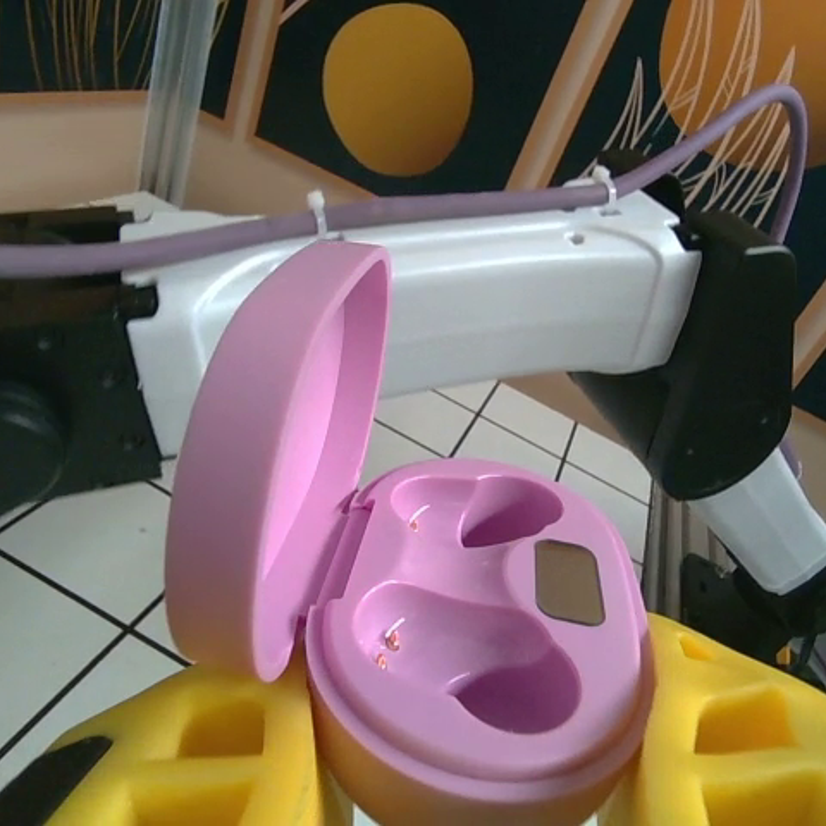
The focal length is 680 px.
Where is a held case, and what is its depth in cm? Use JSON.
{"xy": [477, 749], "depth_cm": 6.3}
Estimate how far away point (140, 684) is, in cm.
35.7
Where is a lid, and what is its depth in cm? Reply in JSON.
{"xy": [276, 448], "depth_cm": 6.3}
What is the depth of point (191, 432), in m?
0.06
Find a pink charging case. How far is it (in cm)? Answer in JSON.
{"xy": [489, 603], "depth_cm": 7.9}
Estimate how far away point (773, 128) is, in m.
0.66
